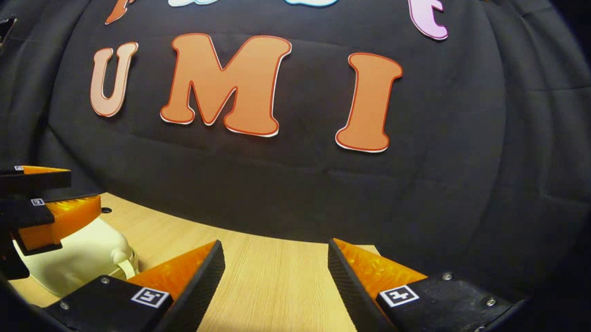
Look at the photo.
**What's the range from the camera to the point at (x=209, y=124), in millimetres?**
566mm

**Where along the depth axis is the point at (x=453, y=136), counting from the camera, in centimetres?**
57.4cm

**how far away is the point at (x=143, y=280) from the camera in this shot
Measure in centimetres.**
8.0cm

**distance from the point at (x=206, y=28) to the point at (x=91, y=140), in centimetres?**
65.9cm

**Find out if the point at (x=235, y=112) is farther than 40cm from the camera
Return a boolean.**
true

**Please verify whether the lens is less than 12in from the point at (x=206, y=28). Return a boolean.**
false

